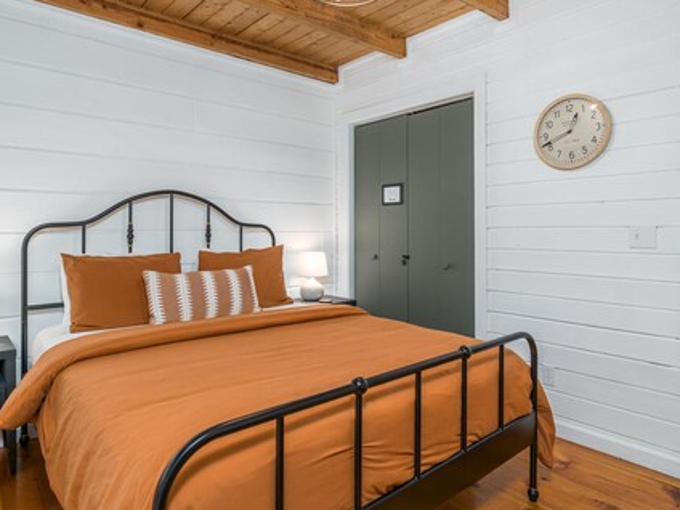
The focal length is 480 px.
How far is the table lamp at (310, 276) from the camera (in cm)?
376.4
